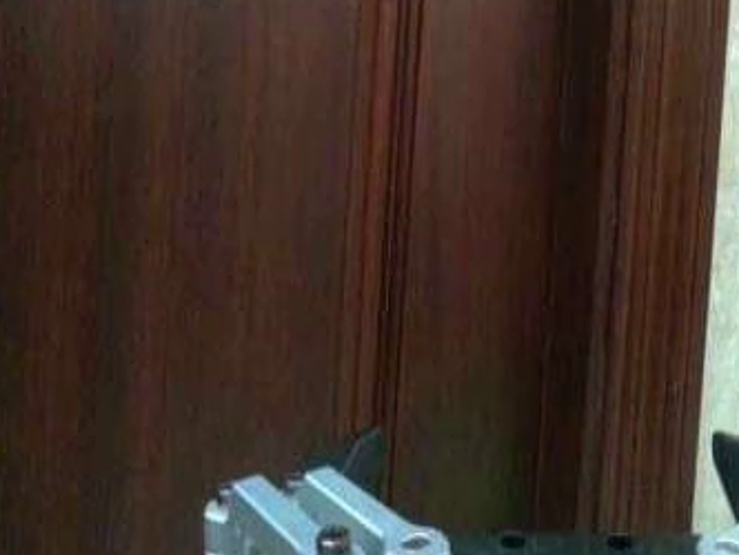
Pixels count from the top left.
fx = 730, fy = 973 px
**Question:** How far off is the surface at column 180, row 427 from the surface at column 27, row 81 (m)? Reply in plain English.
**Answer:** distance from the surface at column 27, row 81 to the surface at column 180, row 427 is roughly 0.207 m

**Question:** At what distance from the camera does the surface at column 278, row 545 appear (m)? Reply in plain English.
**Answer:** The distance from the camera to the surface at column 278, row 545 is 0.150 m.

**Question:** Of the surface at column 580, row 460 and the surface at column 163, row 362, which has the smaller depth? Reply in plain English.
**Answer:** Of the surface at column 580, row 460 and the surface at column 163, row 362, the lower depth value goes to the surface at column 580, row 460.

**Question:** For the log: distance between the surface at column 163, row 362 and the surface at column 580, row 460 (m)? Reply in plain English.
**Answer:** Straight-line distance, the surface at column 163, row 362 to the surface at column 580, row 460: 0.302 m.

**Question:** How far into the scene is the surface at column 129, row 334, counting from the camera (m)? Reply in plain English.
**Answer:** The camera sees the surface at column 129, row 334 at a depth of 0.559 m.

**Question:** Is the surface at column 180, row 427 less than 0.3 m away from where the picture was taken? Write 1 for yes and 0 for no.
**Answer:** 0

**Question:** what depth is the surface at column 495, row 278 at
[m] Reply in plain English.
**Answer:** The camera is separated from the surface at column 495, row 278 by 0.556 m.

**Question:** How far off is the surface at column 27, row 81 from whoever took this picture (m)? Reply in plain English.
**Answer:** The camera's distance to the surface at column 27, row 81 comes out to 0.538 m.

